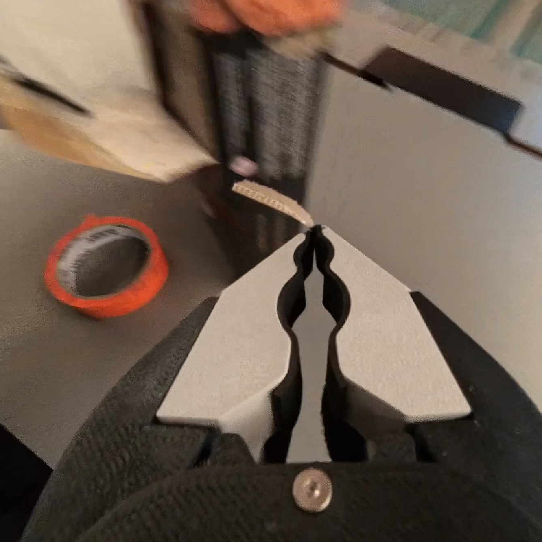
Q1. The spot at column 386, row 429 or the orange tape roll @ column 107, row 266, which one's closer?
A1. The spot at column 386, row 429 is nearer.

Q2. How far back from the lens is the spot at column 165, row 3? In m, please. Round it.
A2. It's about 0.14 m away.

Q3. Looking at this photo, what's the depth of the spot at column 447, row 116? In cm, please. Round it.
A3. That's 44 cm.

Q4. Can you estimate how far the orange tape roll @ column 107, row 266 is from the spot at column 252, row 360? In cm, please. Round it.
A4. roughly 32 cm

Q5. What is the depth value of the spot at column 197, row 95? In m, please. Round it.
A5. I'd say 0.16 m.

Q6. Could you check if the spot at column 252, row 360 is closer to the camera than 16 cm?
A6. Yes.

